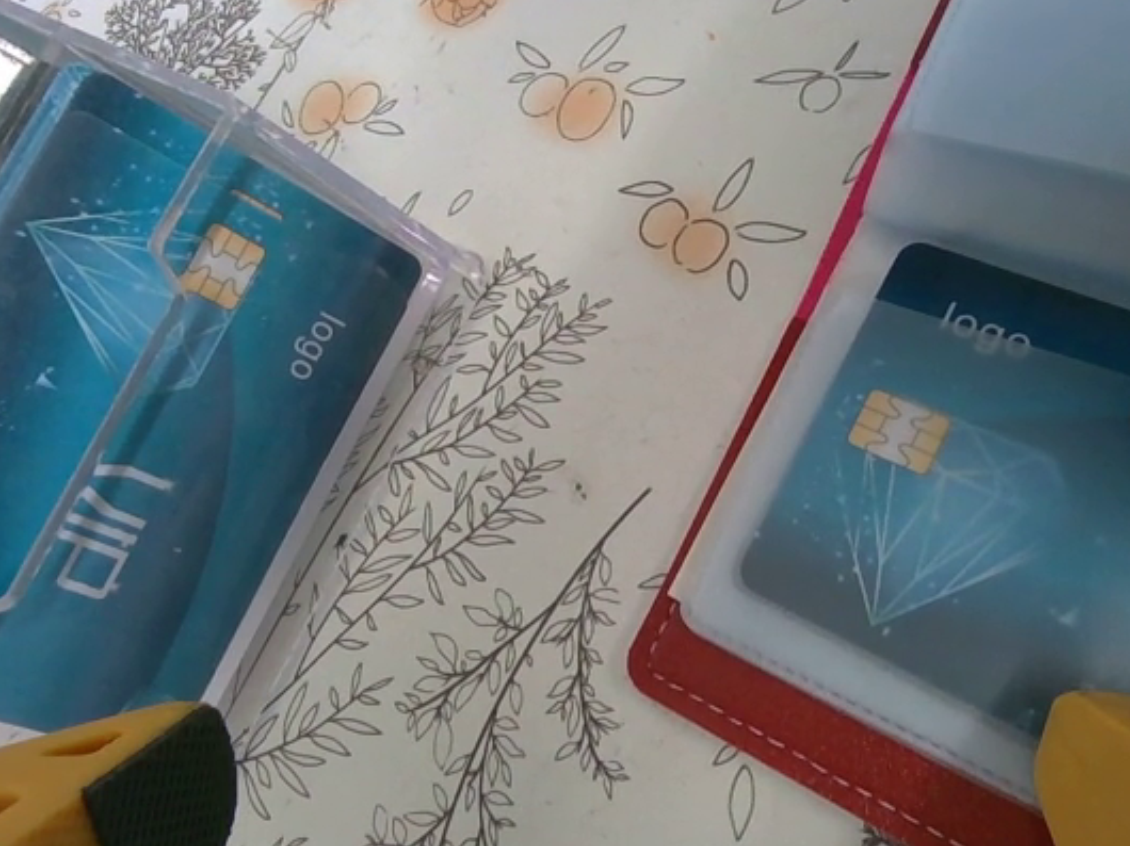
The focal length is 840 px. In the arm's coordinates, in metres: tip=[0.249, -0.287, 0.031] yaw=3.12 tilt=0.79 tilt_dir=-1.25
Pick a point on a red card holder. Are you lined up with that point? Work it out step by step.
Red card holder: at (958, 821)
Where the gripper would land, going straight down: (693, 728)
Gap right in the image ≈ 0.033 m
Gap up in the image ≈ -0.010 m
Image right, in the arm's axes = (cos(yaw), sin(yaw)) = (cos(3.12), sin(3.12)) = (-1.000, 0.022)
Image up, in the arm's axes = (-sin(yaw), cos(yaw)) = (-0.022, -1.000)
Move = gap right · image right + gap up · image up = 0.033 · (-1.000, 0.022) + (-0.010) · (-0.022, -1.000) = (-0.033, 0.011) m
Target = tip + move = (0.249, -0.287) + (-0.033, 0.011) = (0.216, -0.276) m
Distance to move = √((-0.033)² + 0.011²) = 0.035 m
Lined up (within 0.02 m)? 0.035 ≥ 0.02, so no
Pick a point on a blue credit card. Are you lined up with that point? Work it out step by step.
Blue credit card: at (977, 523)
Where the gripper would land, going straight down: (693, 728)
Gap right in the image ≈ 0.039 m
Gap up in the image ≈ 0.025 m
Image right, in the arm's axes = (cos(yaw), sin(yaw)) = (cos(3.12), sin(3.12)) = (-1.000, 0.022)
Image up, in the arm's axes = (-sin(yaw), cos(yaw)) = (-0.022, -1.000)
Move = gap right · image right + gap up · image up = 0.039 · (-1.000, 0.022) + 0.025 · (-0.022, -1.000) = (-0.040, -0.024) m
Target = tip + move = (0.249, -0.287) + (-0.040, -0.024) = (0.209, -0.311) m
Distance to move = √((-0.040)² + (-0.024)²) = 0.047 m
Lined up (within 0.02 m)? 0.047 ≥ 0.02, so no
